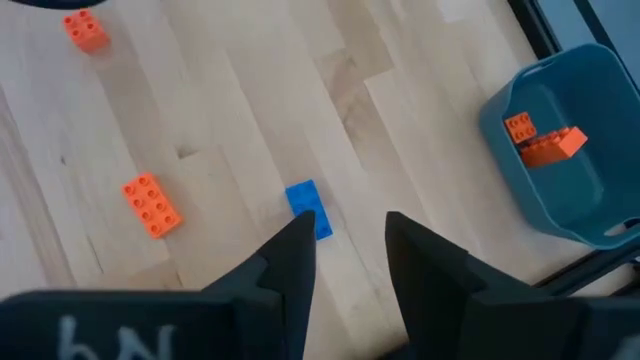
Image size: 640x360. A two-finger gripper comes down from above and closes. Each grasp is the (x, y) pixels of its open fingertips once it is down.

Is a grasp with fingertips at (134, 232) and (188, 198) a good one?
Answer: Yes

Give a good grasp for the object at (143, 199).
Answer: [[132, 220], [178, 191]]

